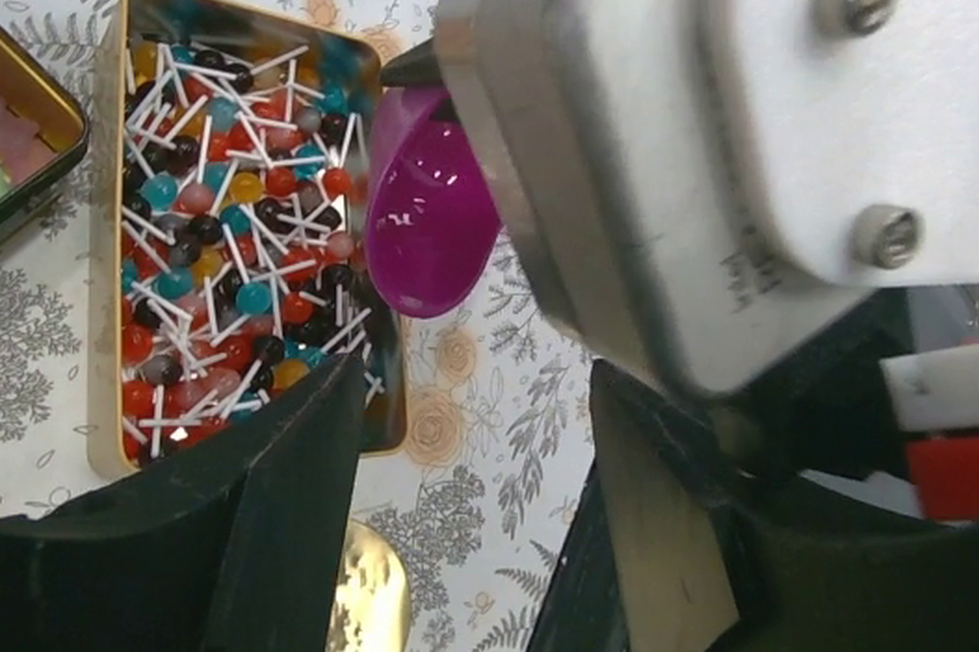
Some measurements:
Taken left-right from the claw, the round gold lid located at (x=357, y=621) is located 5.2 cm to the left.
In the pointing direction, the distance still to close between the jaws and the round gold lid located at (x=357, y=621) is 0.6 cm.
